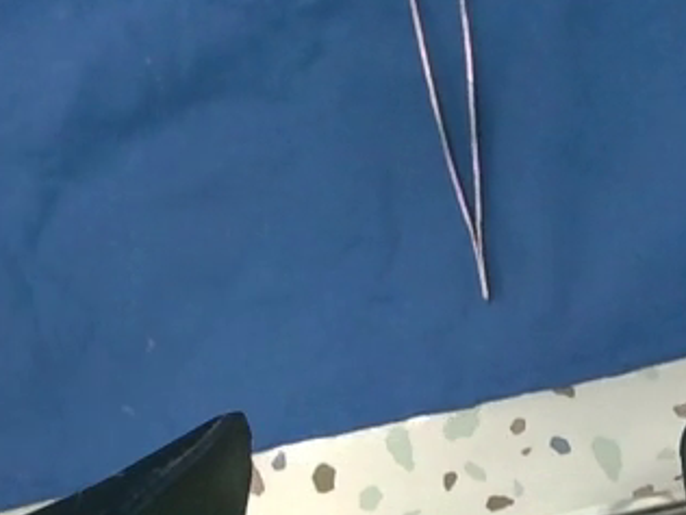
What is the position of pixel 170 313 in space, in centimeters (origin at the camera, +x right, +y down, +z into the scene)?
(-8.1, 2.8, 42.3)

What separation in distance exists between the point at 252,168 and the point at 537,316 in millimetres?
141

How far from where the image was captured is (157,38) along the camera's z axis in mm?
390

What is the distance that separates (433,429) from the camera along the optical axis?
0.390 meters

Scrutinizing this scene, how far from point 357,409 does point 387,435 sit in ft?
0.065

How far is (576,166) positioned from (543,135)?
0.058ft

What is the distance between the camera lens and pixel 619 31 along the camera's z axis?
0.321m

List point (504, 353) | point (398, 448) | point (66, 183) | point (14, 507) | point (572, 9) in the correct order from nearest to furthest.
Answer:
point (572, 9) < point (504, 353) < point (398, 448) < point (66, 183) < point (14, 507)

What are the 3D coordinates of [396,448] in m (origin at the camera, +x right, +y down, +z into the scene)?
(0.025, 0.090, 0.398)

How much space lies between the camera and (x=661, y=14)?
0.314 meters

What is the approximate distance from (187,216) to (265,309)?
0.182ft

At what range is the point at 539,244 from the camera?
13.66 inches

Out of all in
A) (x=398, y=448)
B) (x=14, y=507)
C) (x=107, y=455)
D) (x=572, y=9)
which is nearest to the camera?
(x=572, y=9)

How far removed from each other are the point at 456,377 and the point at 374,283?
0.181 ft

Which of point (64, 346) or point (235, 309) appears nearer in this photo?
point (235, 309)

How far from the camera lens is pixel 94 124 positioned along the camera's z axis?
0.412 metres

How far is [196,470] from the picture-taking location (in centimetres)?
12.2

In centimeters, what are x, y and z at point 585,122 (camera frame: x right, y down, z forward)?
(9.5, -5.3, 33.1)

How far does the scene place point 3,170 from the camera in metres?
0.436

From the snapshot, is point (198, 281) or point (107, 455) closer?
point (198, 281)

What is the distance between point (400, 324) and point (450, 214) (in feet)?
0.182

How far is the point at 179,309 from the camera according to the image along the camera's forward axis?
421mm

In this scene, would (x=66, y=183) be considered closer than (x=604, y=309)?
No
